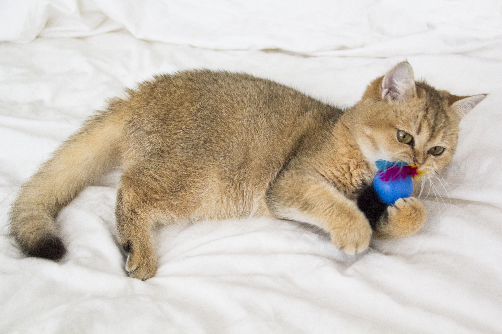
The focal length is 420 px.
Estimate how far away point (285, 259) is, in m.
0.352
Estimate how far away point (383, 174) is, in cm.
38.0
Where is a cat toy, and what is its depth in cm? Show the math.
Location: (386, 188)
Edge pixels: (364, 214), (408, 164)
Span in the image = √((408 - 364)² + (214 - 164)²) = 67 px
Real span ≈ 6.1 cm
Depth = focal length × real span / span in the image = 420 × 6.1 / 67 = 38.2 cm
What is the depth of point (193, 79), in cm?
43.3
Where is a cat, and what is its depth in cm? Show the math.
Location: (242, 160)
Edge pixels: (24, 184), (484, 97)
Span in the image = √((484 - 24)² + (184 - 97)²) = 468 px
Real span ≈ 44.8 cm
Depth = focal length × real span / span in the image = 420 × 44.8 / 468 = 40.2 cm
